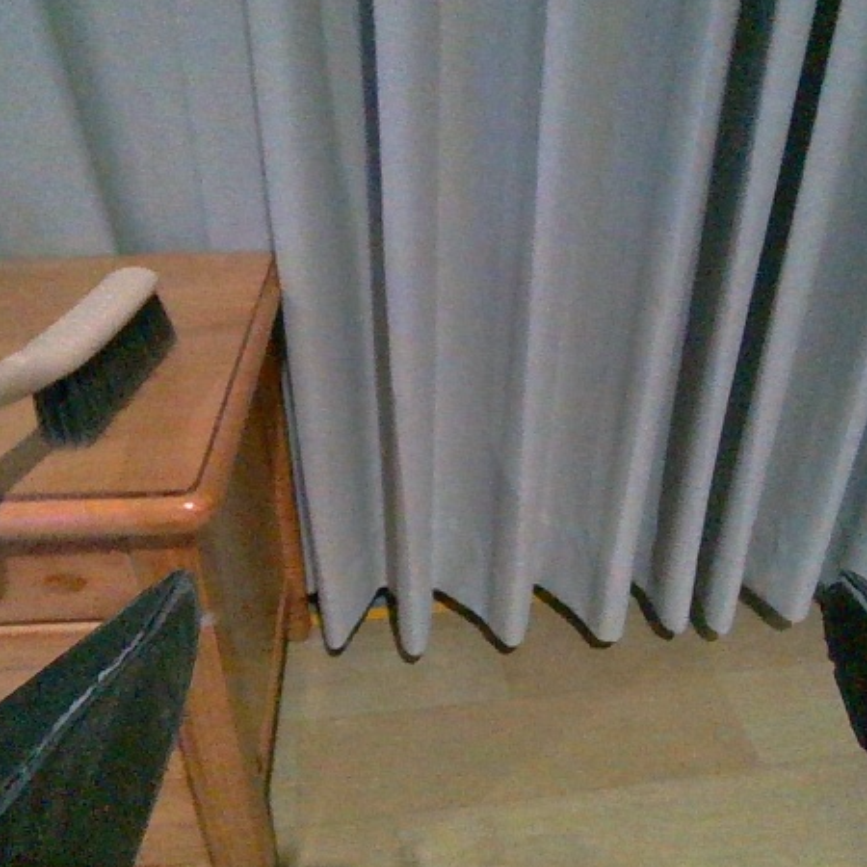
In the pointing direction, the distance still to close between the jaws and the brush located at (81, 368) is 35 centimetres.
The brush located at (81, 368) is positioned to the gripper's left.
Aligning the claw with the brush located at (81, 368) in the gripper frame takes 23 centimetres left and 14 centimetres down.
